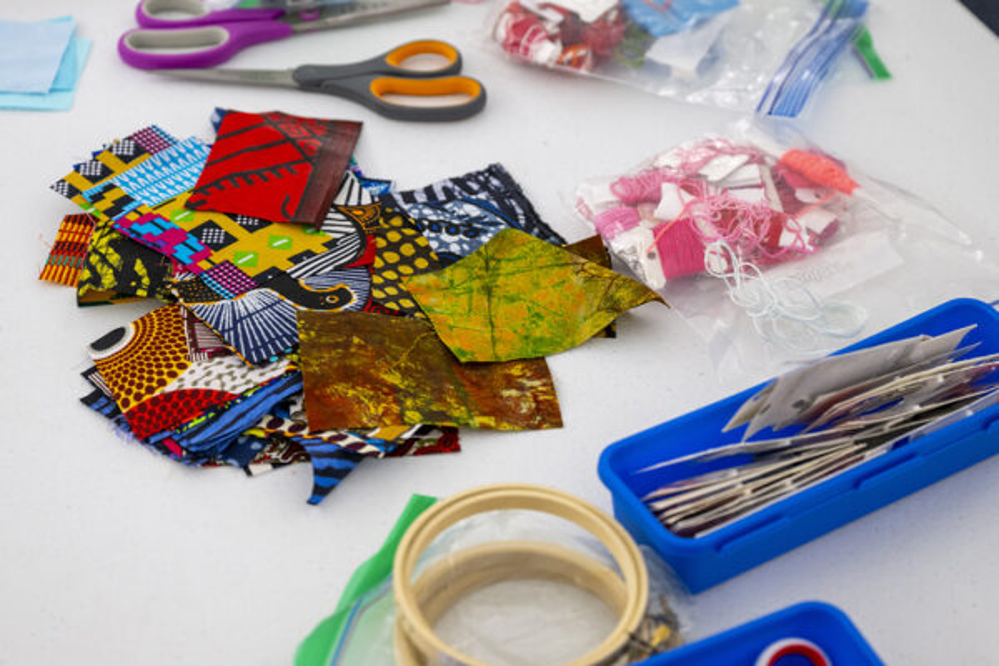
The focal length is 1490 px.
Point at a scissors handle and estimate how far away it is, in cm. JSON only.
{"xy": [410, 89], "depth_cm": 97.9}
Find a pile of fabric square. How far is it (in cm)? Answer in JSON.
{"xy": [320, 300], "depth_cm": 83.5}
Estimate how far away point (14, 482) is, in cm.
76.6
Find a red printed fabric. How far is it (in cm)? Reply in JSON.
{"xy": [275, 167], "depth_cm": 91.2}
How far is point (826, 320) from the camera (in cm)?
82.9
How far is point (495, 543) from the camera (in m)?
0.705
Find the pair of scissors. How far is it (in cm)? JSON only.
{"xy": [375, 80], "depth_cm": 97.3}
